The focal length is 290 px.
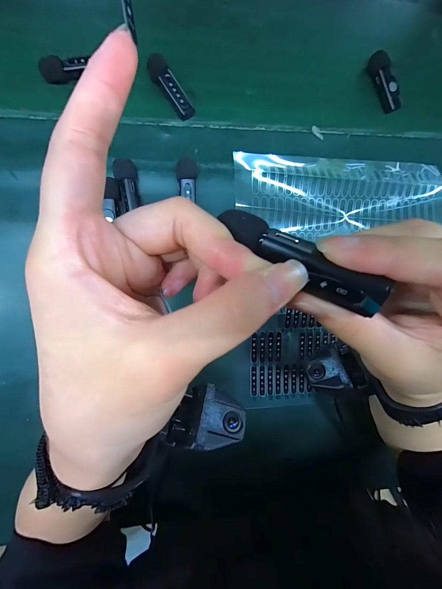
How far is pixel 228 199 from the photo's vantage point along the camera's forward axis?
11.42 inches

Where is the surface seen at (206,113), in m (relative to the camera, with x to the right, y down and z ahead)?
(-0.015, -0.189, 0.302)

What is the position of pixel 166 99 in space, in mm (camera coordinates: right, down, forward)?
(-56, -199, 295)

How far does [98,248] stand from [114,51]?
5.9 cm

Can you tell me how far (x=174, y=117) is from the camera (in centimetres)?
29.9

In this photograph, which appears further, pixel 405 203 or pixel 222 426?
pixel 405 203

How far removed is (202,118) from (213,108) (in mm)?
17

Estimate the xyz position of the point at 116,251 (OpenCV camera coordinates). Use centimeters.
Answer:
(-3.4, -1.4, 9.3)

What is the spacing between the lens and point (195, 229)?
3.76 inches

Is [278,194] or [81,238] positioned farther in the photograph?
[278,194]

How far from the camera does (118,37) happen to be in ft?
0.286

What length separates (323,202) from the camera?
12.14 inches

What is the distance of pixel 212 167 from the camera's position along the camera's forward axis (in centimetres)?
29.5

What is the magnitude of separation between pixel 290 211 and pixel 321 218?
1.44 inches

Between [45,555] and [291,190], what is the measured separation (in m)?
0.365

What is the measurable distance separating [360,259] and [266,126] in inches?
11.22

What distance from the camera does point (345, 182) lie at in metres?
0.304

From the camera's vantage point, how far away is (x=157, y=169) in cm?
28.7

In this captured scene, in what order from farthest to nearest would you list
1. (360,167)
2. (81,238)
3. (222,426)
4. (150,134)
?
(360,167) > (150,134) > (222,426) > (81,238)

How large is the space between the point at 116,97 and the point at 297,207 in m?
0.245

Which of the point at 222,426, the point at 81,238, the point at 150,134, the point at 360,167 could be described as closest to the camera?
the point at 81,238

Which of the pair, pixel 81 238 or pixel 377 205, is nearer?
pixel 81 238

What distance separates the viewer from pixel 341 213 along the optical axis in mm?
316
